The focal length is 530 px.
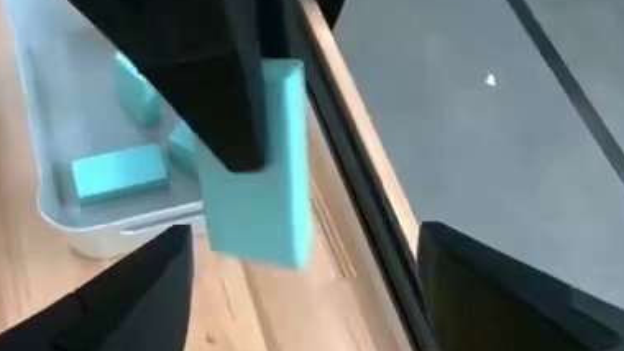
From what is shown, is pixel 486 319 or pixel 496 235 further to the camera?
pixel 496 235

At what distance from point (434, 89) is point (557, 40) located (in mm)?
586

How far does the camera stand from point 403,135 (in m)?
1.555

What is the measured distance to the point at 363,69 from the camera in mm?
1625

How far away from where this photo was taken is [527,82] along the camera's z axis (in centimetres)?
178.9

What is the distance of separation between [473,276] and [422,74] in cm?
166.0

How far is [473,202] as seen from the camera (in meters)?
1.522

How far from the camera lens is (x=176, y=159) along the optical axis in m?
0.375

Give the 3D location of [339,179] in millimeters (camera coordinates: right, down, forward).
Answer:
(20, 3, 419)

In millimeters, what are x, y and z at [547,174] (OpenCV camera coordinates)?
(692, -5, 1643)

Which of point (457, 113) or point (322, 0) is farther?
point (457, 113)

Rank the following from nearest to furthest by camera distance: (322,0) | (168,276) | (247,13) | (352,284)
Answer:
(168,276) → (247,13) → (352,284) → (322,0)

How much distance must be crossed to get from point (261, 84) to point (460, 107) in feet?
5.274

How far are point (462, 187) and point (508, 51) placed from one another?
1.936 ft

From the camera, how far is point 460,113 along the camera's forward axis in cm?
165.2

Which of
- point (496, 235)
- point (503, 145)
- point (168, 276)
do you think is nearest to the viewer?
point (168, 276)

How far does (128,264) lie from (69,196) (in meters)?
0.299

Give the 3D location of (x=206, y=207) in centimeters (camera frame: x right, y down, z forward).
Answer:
(-3.3, 1.0, 16.2)

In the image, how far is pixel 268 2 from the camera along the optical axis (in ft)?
0.446

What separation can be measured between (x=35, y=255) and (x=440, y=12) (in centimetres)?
173.1

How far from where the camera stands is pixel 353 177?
41.3 centimetres

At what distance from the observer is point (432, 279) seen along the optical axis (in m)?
0.100
